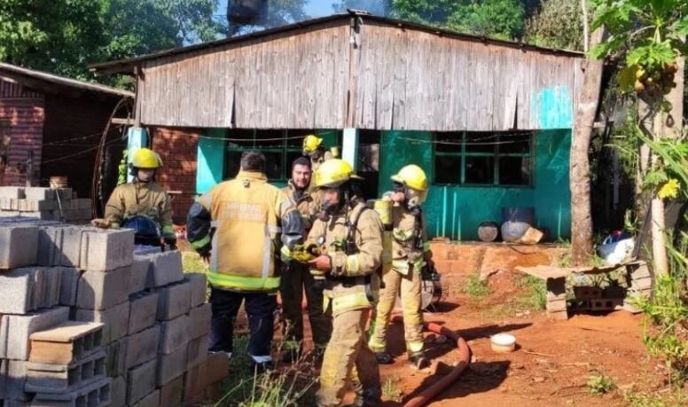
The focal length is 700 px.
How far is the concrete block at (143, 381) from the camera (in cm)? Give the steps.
Endpoints: (156, 359), (128, 404)
Physical size ≈ 31.5 cm
Apparent size = √((156 - 128)² + (404 - 359)²) = 53 px
Distance from the camera = focal length × physical size / apparent size = 700 × 31.5 / 53 = 416.0 cm
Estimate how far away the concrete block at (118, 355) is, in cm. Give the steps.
Endpoints: (116, 340), (116, 377)
Physical size ≈ 20.3 cm
Apparent size = 377 - 340 = 37 px
Distance from the camera = focal length × physical size / apparent size = 700 × 20.3 / 37 = 384.1 cm
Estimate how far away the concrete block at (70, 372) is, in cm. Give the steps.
Endpoints: (25, 381), (105, 367)
Physical size ≈ 38.8 cm
Apparent size = √((105 - 25)² + (381 - 367)²) = 81 px
Distance from the camera = focal length × physical size / apparent size = 700 × 38.8 / 81 = 335.3 cm
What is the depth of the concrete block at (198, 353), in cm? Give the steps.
Endpoints: (206, 335), (188, 367)
Physical size ≈ 25.6 cm
Apparent size = √((206 - 188)² + (367 - 335)²) = 37 px
Distance from the camera = focal length × physical size / apparent size = 700 × 25.6 / 37 = 484.3 cm
